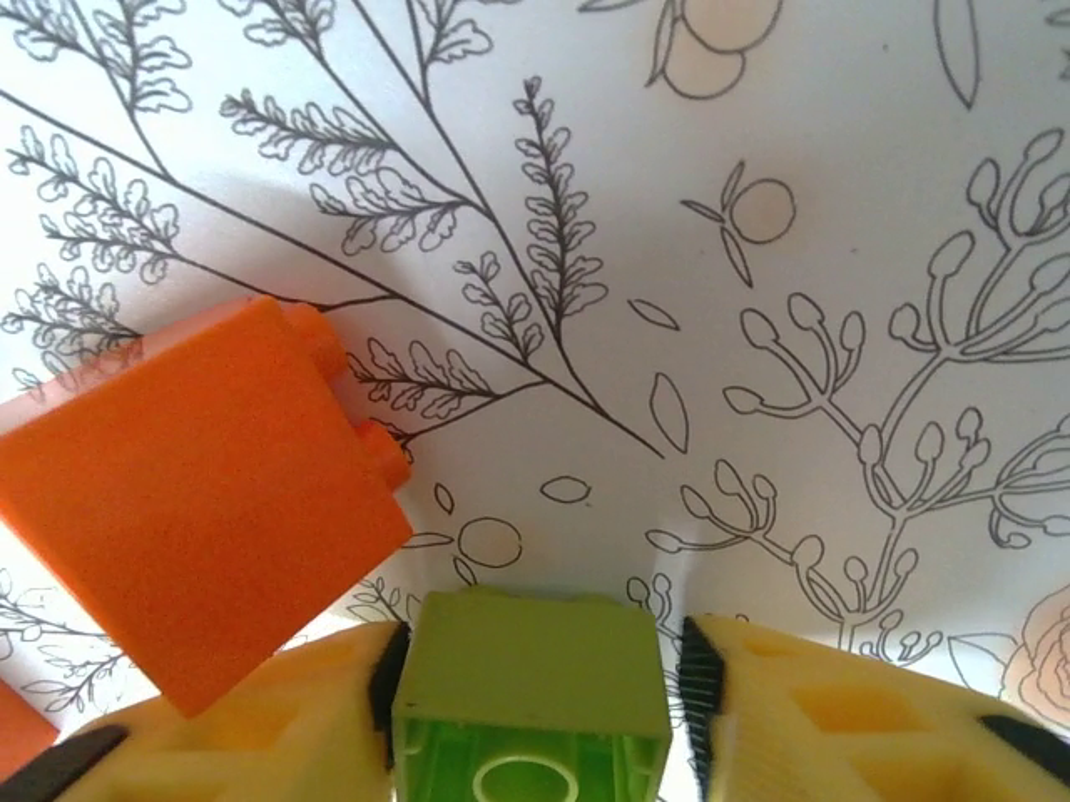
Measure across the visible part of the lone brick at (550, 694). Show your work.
Actual size: about 3.3 cm
Edges: (397, 694), (666, 694)
Size in pixels = 666 - 397 = 269 px
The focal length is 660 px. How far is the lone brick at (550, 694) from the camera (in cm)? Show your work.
Depth = focal length * actual size / size in pixels = 660 * 3.3 / 269 = 8.1 cm
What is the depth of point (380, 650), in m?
0.08
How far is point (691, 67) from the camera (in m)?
0.06
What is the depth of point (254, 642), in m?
0.07
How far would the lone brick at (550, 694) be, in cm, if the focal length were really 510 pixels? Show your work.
Depth = focal length * actual size / size in pixels = 510 * 3.3 / 269 = 6.3 cm
